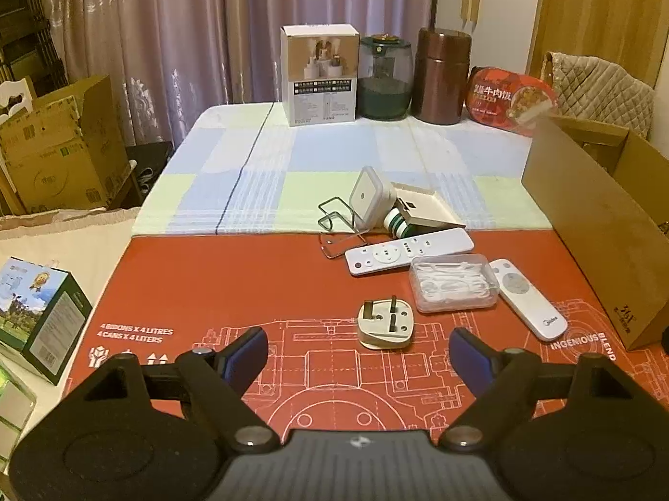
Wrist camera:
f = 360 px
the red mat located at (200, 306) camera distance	34.4 cm
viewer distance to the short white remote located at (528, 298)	35.0 cm
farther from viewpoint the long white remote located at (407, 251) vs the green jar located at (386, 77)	The green jar
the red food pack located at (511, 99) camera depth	66.8 cm
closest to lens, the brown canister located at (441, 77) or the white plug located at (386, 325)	The white plug
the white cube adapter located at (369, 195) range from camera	41.8 cm
